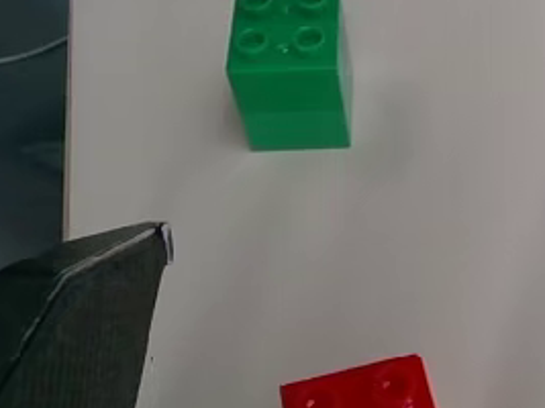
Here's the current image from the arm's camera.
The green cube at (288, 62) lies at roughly 0.215 meters from the camera.
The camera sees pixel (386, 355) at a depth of 0.201 meters.
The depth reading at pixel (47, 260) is 0.084 meters.
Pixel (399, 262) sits 0.217 meters from the camera.
